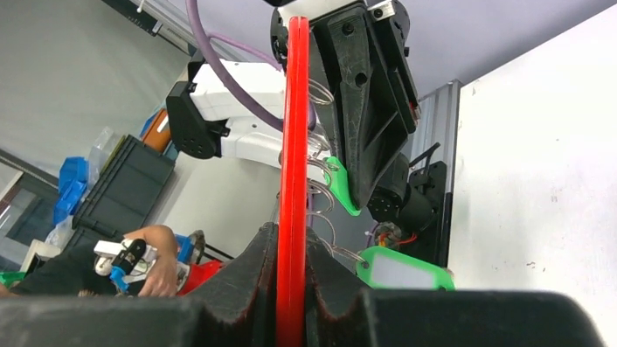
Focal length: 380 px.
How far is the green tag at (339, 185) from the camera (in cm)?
25.1
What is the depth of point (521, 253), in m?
0.44
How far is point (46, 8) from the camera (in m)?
2.59
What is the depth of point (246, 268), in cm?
9.2
